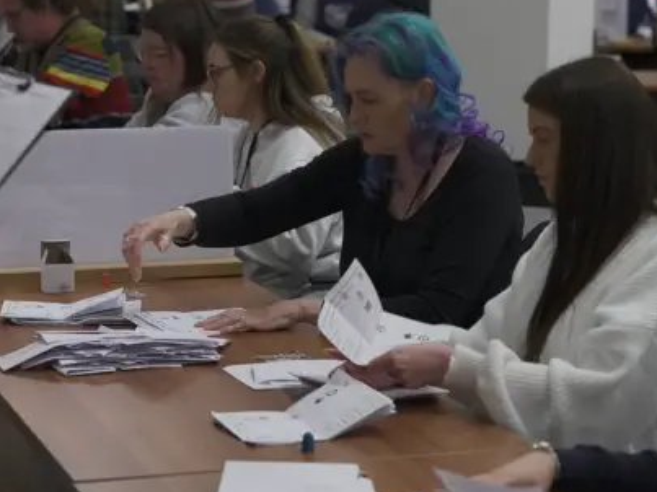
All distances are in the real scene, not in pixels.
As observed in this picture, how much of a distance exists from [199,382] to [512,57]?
8.11 m

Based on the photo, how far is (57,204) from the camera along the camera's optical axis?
590 centimetres

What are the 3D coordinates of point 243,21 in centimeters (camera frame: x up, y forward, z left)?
(58, 674, 22)

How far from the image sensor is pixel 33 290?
5775mm

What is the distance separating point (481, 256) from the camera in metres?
5.31

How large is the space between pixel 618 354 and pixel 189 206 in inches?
77.2

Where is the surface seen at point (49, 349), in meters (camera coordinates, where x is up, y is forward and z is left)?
(-0.18, 4.60, 0.50)

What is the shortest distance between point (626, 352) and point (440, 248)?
1.34 metres

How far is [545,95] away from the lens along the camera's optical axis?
4.29m

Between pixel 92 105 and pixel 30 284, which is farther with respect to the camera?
pixel 92 105

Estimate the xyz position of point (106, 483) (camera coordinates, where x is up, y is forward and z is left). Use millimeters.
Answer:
(-325, 3537, 303)

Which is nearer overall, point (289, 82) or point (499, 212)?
point (499, 212)

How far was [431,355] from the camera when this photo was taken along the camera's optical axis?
4200mm

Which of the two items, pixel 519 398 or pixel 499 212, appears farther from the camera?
pixel 499 212

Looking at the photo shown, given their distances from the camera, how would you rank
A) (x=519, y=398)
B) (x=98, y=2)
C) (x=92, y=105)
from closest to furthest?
1. (x=519, y=398)
2. (x=92, y=105)
3. (x=98, y=2)

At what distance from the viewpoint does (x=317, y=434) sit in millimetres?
3910

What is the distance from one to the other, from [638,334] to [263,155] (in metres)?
2.76

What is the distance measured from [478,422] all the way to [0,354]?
107cm

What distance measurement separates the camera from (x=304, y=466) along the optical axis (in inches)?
141

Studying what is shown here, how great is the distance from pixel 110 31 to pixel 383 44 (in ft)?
24.0

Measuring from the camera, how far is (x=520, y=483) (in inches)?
129

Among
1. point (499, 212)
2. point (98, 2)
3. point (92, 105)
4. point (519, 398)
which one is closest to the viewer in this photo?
point (519, 398)

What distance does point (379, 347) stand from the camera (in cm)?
440
